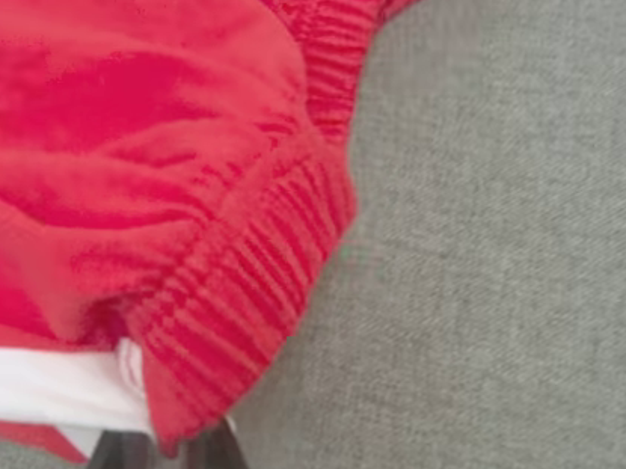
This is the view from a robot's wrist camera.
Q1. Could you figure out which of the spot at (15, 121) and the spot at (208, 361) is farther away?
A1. The spot at (15, 121)

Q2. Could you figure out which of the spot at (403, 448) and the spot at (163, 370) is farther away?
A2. The spot at (403, 448)

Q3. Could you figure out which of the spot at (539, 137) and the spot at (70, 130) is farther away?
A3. The spot at (539, 137)

